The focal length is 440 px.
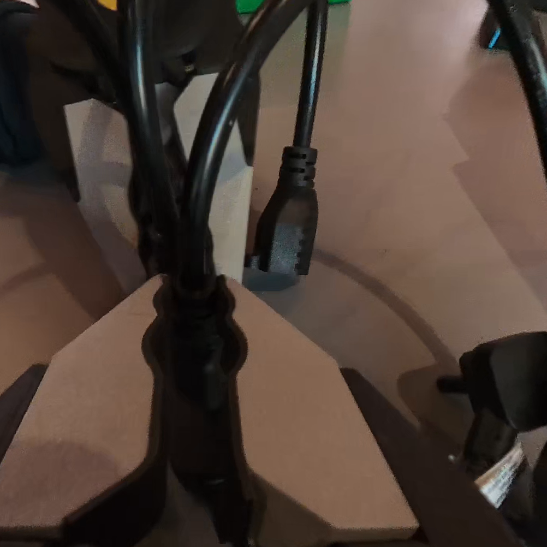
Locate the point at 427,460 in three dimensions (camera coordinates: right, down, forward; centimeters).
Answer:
(2.5, 3.2, 7.8)

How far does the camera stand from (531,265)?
0.898ft

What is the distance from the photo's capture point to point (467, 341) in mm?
233

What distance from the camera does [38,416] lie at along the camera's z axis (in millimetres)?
73

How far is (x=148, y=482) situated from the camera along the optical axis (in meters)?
0.066

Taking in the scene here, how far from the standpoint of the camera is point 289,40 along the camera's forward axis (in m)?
0.441

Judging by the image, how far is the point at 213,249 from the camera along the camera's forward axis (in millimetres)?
179

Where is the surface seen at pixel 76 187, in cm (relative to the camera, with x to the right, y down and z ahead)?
(-8.3, -3.5, 17.5)

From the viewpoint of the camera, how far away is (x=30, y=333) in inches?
8.05

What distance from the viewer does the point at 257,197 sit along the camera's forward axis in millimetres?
292

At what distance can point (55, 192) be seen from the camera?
27.6 cm
